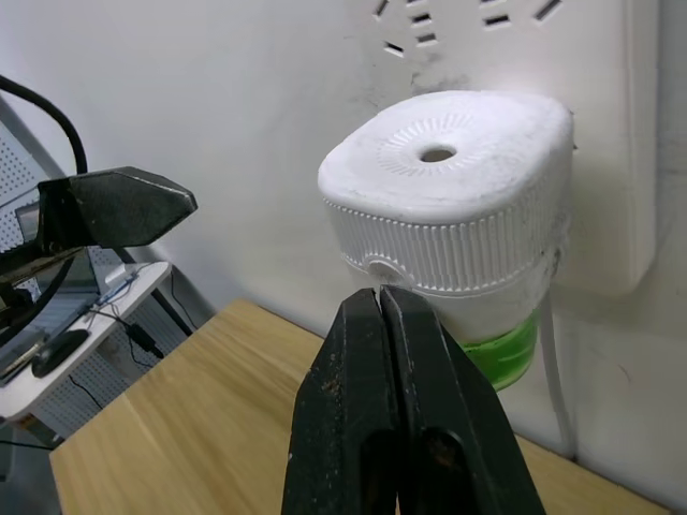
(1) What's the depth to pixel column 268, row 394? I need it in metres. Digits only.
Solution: 0.426
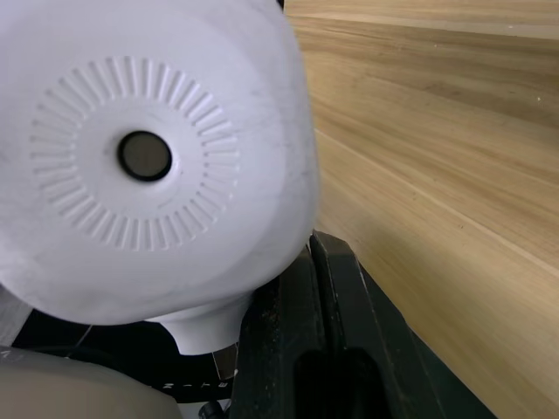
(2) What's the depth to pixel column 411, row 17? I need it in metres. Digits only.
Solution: 0.348
